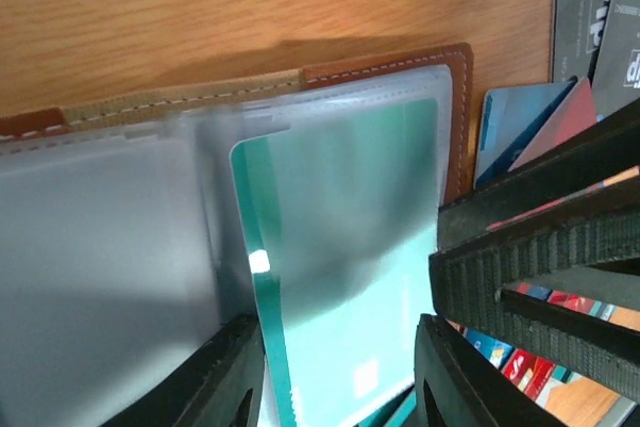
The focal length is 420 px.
**Tell the distance of the fingers tips to the teal credit card at column 340, row 257. Report lengths in mm.**
~20 millimeters

**How far past the fingertips, in the pointing direction, is the brown card holder at column 459, row 97 in mm?**
~50 millimeters

**Left or right of the gripper: the brown card holder at column 459, row 97?**
right

**Should the gripper go up or down in the onboard camera view so it's aimed squarely at the brown card holder at column 459, row 97?**
up

